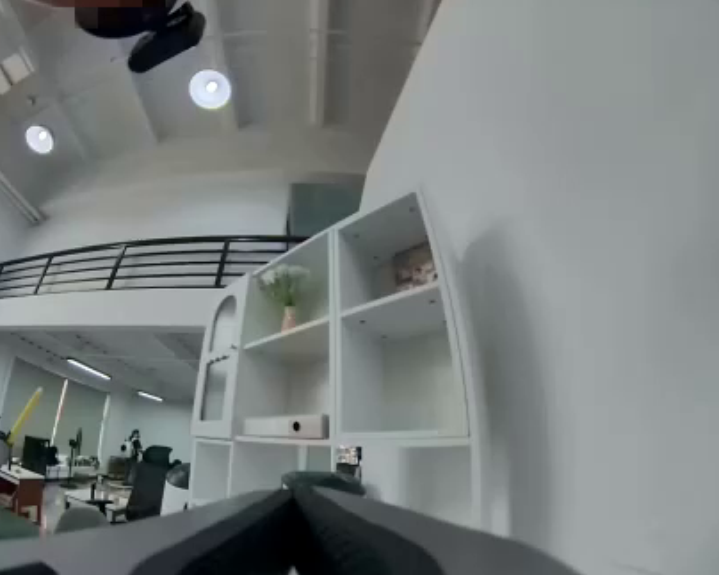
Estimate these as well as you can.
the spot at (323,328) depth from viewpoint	73.6 cm
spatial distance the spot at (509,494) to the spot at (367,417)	41.2 cm
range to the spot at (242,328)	88.6 cm
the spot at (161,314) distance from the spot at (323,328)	241.4 cm
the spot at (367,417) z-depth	64.6 cm
